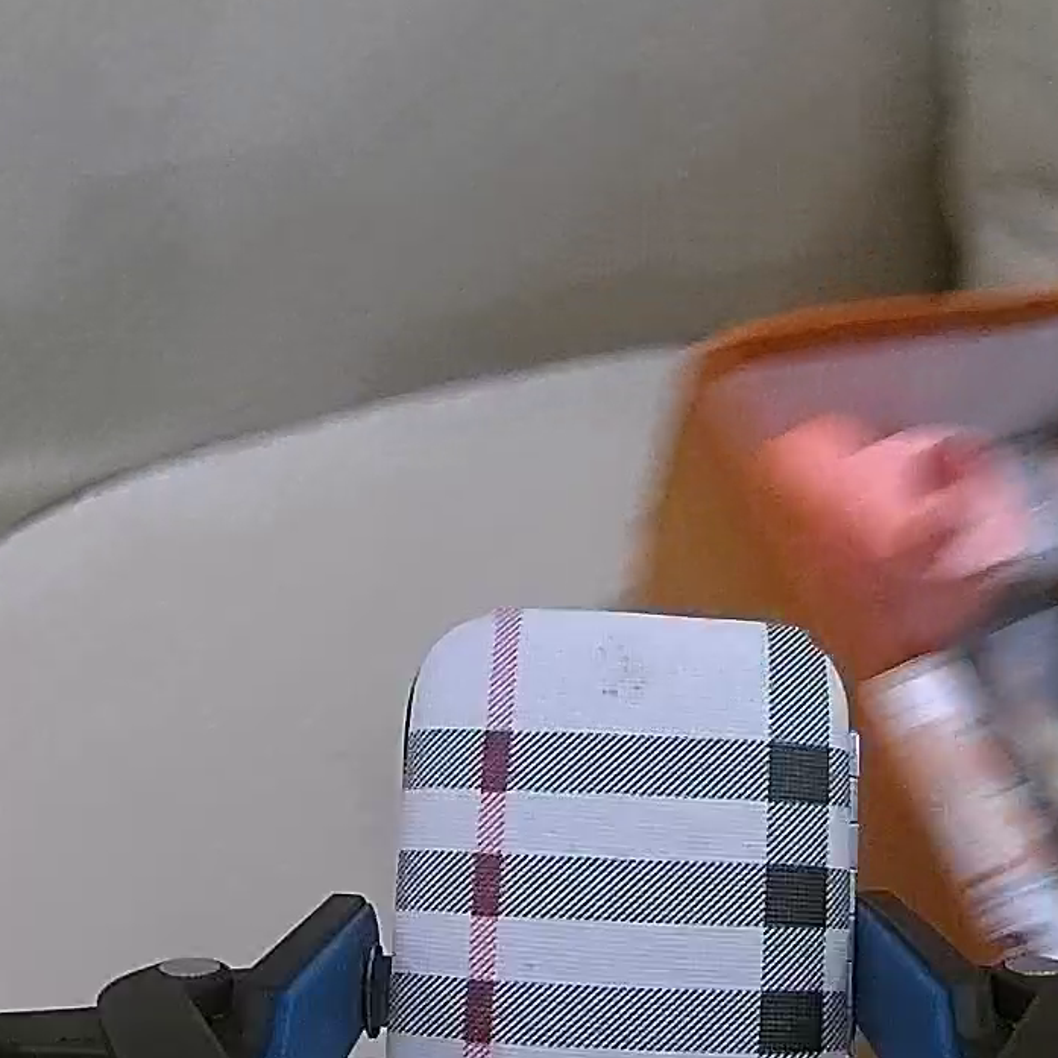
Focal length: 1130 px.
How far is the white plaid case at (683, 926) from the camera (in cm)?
13.6
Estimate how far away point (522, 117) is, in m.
0.375
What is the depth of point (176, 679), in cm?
35.6
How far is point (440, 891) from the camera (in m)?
0.131
